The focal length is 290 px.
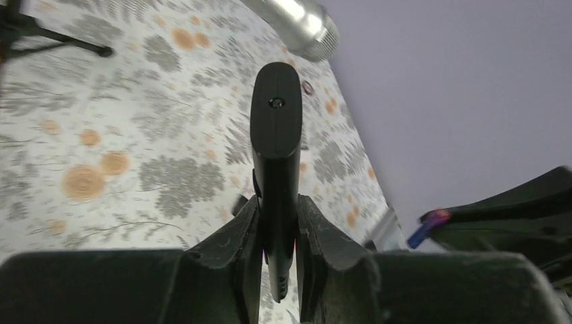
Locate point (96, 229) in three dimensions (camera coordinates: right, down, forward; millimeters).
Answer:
(-210, 71, 315)

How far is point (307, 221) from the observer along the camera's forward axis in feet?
0.338

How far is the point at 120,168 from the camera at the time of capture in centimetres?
35.2

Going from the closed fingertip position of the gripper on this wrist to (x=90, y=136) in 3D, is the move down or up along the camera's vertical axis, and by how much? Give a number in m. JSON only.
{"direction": "up", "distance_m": 0.052}

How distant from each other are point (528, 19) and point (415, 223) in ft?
1.900

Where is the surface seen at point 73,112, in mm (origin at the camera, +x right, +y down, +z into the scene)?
(-247, -61, 331)

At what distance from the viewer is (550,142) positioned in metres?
0.658

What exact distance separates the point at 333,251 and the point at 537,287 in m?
0.047

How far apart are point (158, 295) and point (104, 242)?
1.152 feet

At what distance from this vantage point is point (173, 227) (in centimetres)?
38.1

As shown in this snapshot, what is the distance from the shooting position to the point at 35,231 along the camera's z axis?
27.8 centimetres

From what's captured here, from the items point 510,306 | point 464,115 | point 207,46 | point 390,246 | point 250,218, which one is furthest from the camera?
point 390,246

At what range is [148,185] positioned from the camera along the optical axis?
1.219 feet

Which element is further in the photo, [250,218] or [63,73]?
[63,73]

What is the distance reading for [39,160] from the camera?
29.6 centimetres

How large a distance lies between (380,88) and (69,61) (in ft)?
2.404

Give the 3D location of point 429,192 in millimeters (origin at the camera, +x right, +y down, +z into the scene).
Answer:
(413, 80, 841)

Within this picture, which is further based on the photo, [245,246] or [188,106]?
[188,106]

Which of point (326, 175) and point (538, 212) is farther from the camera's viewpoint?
point (326, 175)

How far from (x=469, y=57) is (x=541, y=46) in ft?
0.434

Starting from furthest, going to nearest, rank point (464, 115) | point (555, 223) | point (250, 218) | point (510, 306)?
1. point (464, 115)
2. point (555, 223)
3. point (250, 218)
4. point (510, 306)

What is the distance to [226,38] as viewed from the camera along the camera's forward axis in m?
0.568

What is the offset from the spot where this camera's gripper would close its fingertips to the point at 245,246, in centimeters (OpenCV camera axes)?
(-1.0, 0.4, -6.8)

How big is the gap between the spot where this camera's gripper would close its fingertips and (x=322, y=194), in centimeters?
51.8

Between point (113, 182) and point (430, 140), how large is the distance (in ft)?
2.506

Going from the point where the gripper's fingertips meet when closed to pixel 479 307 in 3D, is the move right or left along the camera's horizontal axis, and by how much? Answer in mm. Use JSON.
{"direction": "right", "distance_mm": 22}

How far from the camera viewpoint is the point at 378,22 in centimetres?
79.5
